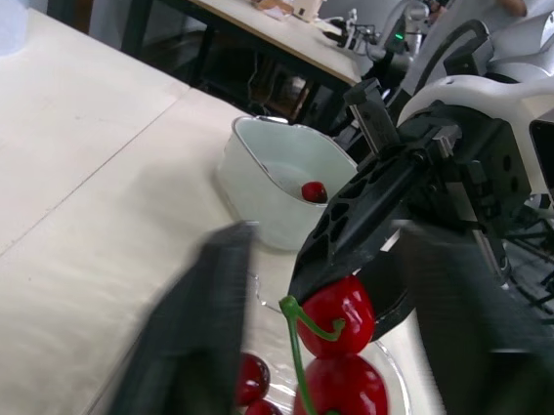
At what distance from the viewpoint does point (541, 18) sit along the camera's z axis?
179mm

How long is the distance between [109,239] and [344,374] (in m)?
0.26

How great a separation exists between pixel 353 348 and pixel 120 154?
0.36 metres

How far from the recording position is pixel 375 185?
12.9 centimetres

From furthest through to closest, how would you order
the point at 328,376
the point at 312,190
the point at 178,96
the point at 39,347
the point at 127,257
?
the point at 178,96 → the point at 312,190 → the point at 127,257 → the point at 39,347 → the point at 328,376

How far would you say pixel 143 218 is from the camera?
1.146ft

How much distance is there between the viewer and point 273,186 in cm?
34.9

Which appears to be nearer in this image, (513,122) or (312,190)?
(513,122)

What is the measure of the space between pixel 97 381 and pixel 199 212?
0.632 feet

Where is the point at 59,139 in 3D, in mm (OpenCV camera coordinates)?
(-215, -67, 386)

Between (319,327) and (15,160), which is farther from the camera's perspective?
(15,160)

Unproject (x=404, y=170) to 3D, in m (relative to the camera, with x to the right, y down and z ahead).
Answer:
(0.044, -0.013, 0.133)

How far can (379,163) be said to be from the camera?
0.461 ft

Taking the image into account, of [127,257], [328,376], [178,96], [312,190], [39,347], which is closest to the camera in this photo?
[328,376]

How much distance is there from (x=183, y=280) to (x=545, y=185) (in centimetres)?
13.2

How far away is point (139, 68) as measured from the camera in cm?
59.8

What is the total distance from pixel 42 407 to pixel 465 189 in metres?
0.23

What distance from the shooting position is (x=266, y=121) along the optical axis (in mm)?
458

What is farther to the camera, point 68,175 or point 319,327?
point 68,175

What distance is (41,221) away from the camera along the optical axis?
301 mm

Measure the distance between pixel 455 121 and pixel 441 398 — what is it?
0.10m

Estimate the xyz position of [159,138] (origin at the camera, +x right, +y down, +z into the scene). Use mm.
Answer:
(-139, -83, 465)

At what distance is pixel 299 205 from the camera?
0.36 m
